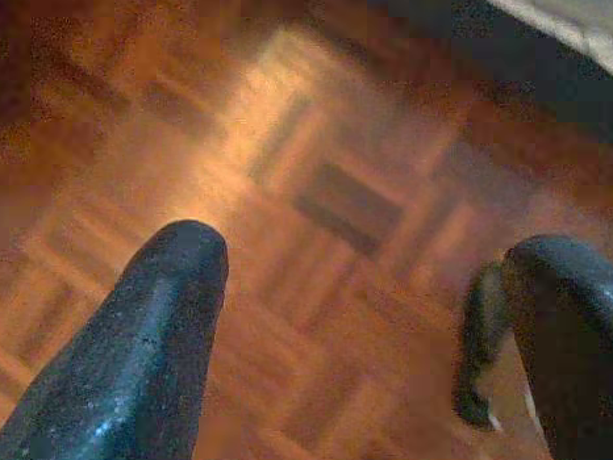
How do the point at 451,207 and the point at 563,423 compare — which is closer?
the point at 563,423

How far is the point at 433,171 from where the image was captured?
0.650 m

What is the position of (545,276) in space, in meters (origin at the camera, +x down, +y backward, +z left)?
(0.008, -0.085, -0.039)

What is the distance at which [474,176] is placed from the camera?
64.8cm

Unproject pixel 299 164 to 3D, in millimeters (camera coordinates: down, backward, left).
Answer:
(-82, -666, 10)

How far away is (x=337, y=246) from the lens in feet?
2.168

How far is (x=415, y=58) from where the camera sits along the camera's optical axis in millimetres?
652

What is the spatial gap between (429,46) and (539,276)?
2.035 ft

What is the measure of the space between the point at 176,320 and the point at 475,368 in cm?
60.9

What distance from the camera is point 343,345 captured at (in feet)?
2.156

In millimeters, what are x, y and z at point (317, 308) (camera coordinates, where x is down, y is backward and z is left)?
(99, -662, -14)

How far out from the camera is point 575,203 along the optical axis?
0.635 metres

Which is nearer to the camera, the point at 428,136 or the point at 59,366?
the point at 59,366

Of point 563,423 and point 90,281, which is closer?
point 563,423

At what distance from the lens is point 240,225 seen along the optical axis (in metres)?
0.671

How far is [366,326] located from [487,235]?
190 mm

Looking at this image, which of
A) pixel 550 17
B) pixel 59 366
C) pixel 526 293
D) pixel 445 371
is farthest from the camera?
pixel 445 371

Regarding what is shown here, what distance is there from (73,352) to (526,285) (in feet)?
0.241

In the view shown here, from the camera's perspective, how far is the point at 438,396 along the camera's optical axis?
0.648 m

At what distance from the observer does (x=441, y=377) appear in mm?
648

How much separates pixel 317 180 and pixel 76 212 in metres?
0.318

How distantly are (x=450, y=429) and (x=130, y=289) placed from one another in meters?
0.656

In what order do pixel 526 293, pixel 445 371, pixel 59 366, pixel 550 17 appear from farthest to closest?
pixel 445 371 → pixel 550 17 → pixel 526 293 → pixel 59 366
